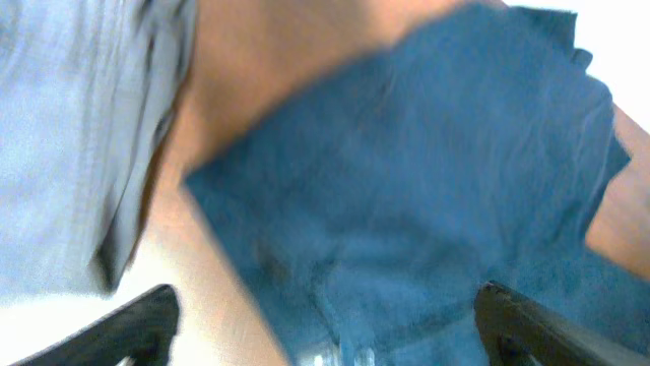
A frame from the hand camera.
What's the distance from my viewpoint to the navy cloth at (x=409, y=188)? Roughly 306 millimetres.
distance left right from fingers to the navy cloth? Right by 77 millimetres.
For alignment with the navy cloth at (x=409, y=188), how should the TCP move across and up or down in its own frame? Right by 77 millimetres and down by 67 millimetres.
